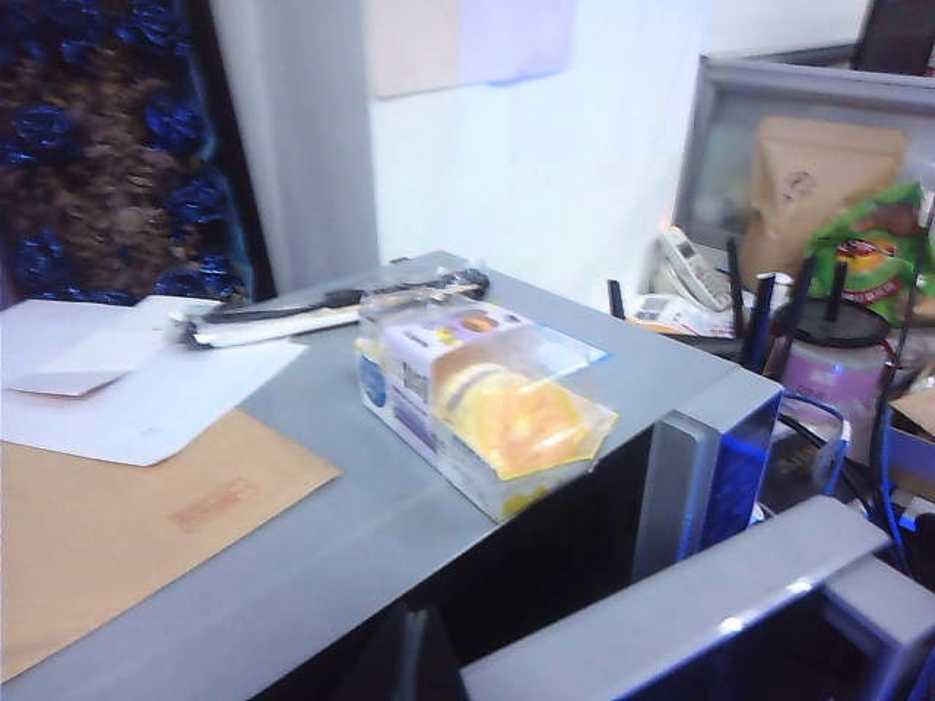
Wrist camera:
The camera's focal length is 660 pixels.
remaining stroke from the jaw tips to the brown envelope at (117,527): 143 mm
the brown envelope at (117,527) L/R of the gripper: left
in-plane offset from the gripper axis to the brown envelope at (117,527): left 144 mm / down 121 mm
